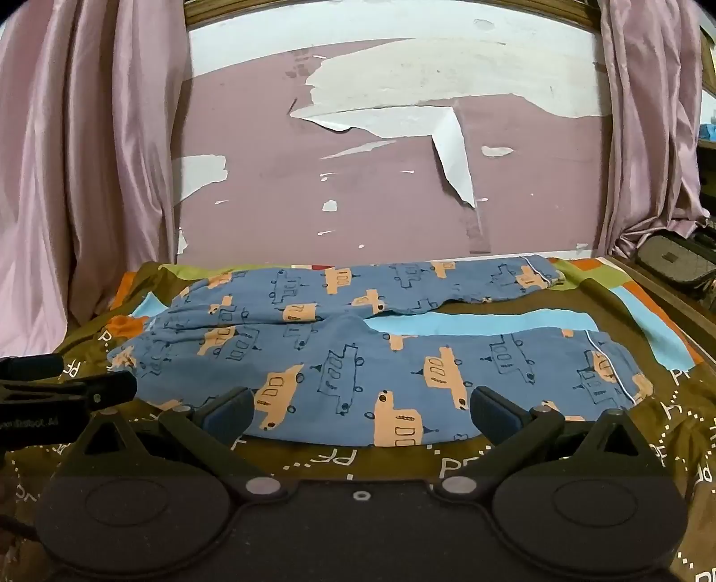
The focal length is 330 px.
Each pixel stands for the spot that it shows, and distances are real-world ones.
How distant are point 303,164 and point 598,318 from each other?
1.787 ft

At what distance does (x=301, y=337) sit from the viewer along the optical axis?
0.403m

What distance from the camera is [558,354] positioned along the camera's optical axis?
30.9cm

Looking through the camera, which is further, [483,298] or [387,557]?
[483,298]

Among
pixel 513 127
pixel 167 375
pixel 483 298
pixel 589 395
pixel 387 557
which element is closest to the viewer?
pixel 387 557

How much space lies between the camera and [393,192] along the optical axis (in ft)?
1.938

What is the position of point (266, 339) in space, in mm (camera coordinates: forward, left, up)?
(406, 119, -38)

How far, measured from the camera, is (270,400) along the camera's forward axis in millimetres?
310

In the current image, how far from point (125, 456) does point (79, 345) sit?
1.712 ft

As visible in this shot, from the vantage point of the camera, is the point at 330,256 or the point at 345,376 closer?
the point at 345,376

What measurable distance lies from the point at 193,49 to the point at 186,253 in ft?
1.471

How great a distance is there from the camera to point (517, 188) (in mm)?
578

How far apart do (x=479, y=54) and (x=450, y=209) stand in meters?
0.329

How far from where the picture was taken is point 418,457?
231 millimetres

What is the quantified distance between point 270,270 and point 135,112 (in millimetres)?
429

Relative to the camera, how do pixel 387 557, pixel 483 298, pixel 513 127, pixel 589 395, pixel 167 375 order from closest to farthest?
pixel 387 557 → pixel 589 395 → pixel 167 375 → pixel 483 298 → pixel 513 127

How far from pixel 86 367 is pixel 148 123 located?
0.441 m

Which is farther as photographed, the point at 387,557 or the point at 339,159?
the point at 339,159

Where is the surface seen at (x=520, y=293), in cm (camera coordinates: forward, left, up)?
(44.6, -22.9, 2.3)

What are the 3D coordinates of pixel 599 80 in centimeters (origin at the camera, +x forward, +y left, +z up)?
(46.4, -52.6, 50.5)

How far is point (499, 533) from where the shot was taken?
41 millimetres

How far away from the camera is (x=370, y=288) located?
19.89 inches

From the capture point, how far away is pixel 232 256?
0.642 meters
